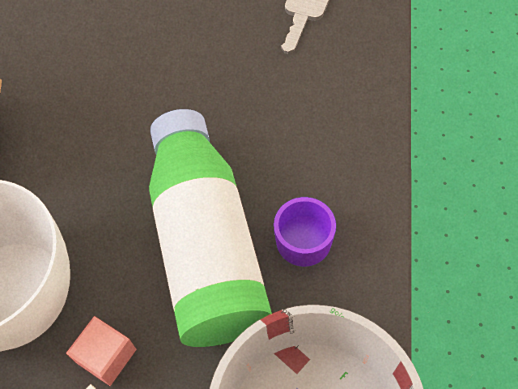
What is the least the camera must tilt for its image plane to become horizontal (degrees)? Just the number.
28
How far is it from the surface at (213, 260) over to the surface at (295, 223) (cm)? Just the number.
6.7
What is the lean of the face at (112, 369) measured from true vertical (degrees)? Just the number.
1
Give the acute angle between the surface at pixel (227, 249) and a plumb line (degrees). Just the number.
67
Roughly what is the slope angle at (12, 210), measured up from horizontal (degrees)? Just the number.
81
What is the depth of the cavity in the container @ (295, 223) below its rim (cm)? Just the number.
1.6
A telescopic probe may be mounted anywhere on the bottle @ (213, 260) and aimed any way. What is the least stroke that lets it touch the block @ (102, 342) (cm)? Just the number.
2.4
